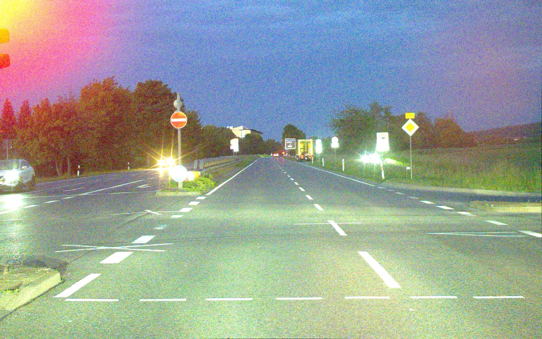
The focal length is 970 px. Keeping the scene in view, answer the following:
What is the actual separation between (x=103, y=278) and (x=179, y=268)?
1372 millimetres

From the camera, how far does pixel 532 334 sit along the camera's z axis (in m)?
8.18

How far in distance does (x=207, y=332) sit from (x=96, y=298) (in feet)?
7.52

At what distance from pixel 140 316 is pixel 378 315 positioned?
7.35 ft

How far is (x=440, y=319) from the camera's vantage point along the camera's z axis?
8941mm

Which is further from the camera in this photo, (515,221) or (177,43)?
(177,43)

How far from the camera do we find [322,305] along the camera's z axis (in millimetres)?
9721

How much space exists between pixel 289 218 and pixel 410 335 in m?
14.3

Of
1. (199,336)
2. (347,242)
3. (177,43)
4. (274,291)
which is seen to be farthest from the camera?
(177,43)

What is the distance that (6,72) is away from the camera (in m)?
10.9

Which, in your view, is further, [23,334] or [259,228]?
[259,228]

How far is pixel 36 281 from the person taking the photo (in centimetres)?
1052

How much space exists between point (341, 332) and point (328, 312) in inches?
41.1

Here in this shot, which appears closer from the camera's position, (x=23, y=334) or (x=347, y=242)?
(x=23, y=334)

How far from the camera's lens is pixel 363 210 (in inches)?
1020

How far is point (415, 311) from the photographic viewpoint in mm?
9333

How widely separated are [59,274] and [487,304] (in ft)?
15.9

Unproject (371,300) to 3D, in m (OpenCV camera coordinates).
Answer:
(1.06, 1.38, 10.01)

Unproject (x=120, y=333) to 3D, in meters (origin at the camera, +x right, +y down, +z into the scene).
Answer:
(-1.27, 1.41, 8.24)

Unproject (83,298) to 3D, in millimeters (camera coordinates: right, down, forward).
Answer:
(-1946, 1379, 10121)

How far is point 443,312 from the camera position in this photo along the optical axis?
369 inches

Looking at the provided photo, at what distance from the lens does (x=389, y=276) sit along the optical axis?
1185 centimetres

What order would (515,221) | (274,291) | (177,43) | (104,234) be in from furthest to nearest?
1. (177,43)
2. (515,221)
3. (104,234)
4. (274,291)
